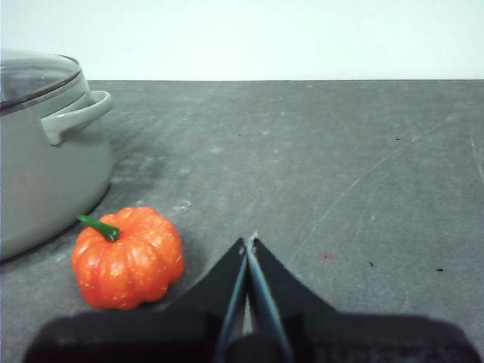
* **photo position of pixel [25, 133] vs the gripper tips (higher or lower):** higher
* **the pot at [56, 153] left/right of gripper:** left
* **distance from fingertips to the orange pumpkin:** 14cm
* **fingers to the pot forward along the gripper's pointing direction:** 17cm
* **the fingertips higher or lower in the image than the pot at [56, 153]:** lower
